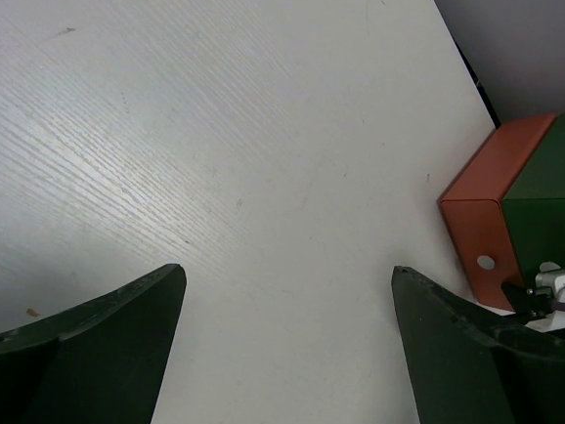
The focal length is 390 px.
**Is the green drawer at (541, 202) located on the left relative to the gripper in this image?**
No.

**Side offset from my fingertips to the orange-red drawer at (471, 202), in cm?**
That's 19.8cm to the right.

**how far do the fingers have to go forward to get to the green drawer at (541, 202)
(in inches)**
Roughly 7.2in.

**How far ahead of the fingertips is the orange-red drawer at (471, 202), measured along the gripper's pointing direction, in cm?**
Something like 22.0cm.

